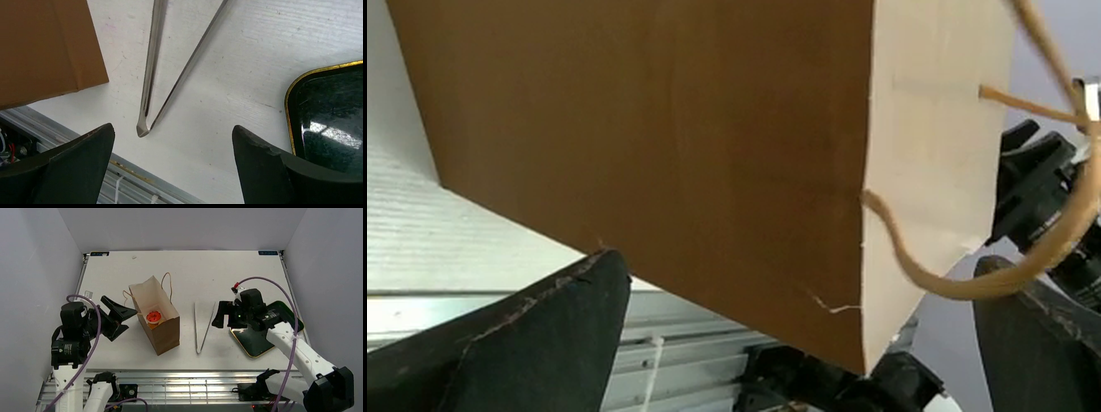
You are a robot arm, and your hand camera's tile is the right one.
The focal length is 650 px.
[request] Where is the bag at (x=634, y=40) left-right relative to the gripper fingers, and how far? Use cm. Answer in JSON. Use signs: + is right.
[reply] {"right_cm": -5.7}
[request] Determine if the end effector, advanced 20 cm along its pointing direction, would still be short of the bag at (x=634, y=40). Answer in JSON.
[reply] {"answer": false}
